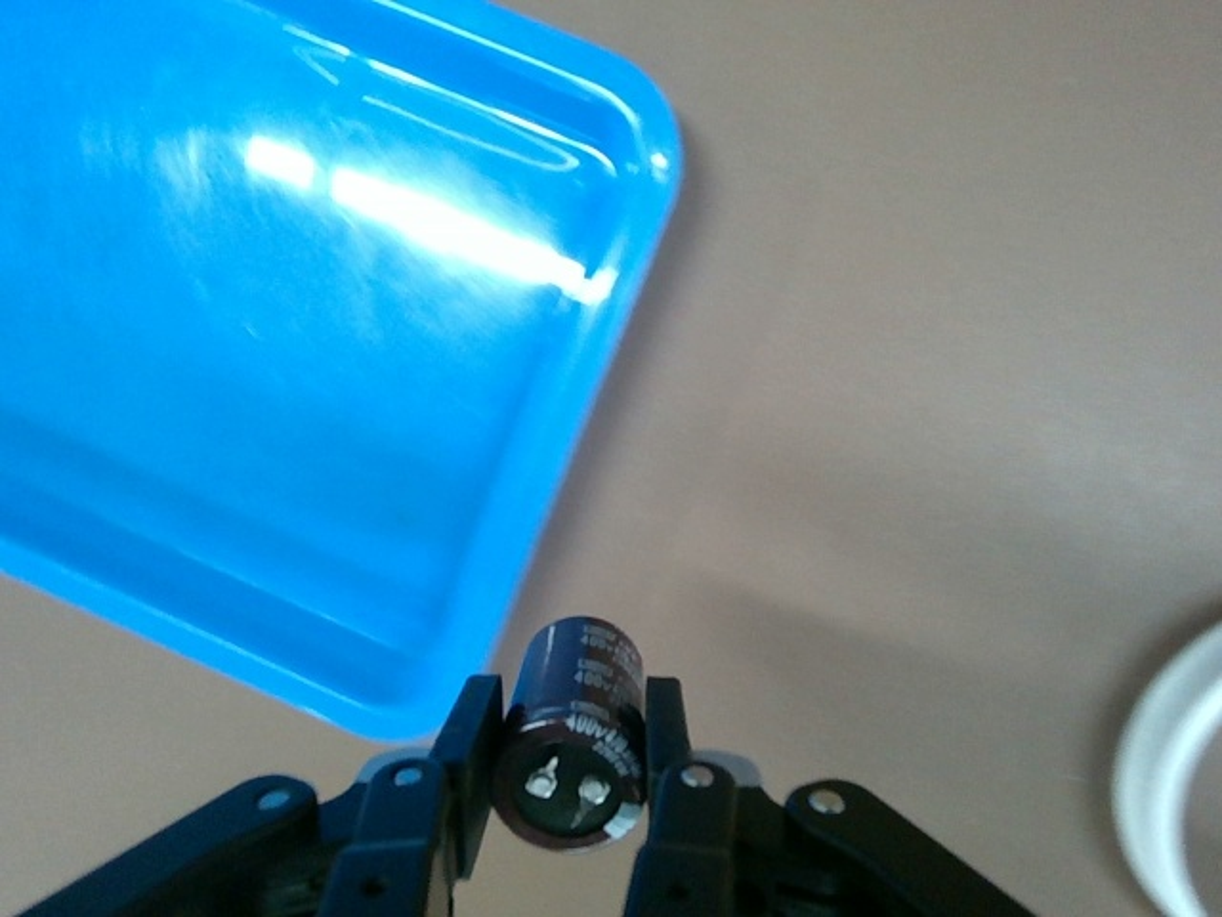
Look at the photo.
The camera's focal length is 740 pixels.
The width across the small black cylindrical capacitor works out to 2.6 cm.
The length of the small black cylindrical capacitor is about 5.0 cm.
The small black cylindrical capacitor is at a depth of 13.5 cm.
